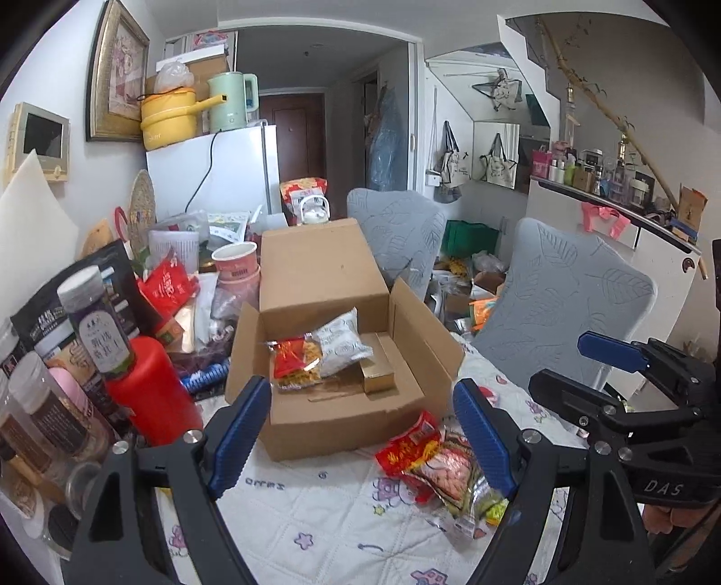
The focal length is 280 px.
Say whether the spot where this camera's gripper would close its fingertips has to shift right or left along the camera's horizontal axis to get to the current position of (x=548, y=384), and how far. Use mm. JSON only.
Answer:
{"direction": "right", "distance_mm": 91}

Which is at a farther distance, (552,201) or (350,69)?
(350,69)

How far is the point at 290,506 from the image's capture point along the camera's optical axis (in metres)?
0.248

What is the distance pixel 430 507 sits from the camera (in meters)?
0.245

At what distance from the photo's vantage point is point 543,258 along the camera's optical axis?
1.985ft

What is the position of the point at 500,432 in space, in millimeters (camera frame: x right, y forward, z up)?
(44, 72, -40)

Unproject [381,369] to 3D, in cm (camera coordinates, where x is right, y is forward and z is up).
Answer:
(3.3, 38.9, -9.3)

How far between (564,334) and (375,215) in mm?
673

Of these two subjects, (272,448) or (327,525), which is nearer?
(327,525)

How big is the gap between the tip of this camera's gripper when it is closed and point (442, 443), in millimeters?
201

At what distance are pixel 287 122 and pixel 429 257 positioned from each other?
356.4cm

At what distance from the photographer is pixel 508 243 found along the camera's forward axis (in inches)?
77.63

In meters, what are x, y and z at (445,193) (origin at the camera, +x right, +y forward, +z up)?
(0.666, 1.945, 0.857)

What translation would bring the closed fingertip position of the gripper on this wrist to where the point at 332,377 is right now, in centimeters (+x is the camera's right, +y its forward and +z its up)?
(-4.2, 29.2, -7.9)

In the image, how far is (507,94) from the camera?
1.690 meters

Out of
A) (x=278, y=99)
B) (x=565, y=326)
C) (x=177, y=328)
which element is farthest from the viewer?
(x=278, y=99)

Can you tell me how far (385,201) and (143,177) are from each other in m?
0.730

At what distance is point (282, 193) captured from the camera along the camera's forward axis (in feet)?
2.821

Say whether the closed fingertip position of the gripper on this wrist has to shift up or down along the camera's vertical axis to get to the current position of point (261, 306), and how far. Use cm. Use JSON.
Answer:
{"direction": "up", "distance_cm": 3.1}

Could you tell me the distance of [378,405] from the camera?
38.0cm

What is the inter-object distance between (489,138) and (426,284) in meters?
2.086

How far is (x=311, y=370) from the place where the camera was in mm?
412

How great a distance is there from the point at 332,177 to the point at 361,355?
142.46 inches

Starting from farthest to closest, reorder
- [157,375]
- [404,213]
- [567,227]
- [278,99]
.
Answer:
[278,99] → [567,227] → [404,213] → [157,375]

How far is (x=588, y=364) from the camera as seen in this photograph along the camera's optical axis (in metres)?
0.484

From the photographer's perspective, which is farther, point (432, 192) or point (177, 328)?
point (432, 192)

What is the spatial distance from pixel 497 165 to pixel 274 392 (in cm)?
253.2
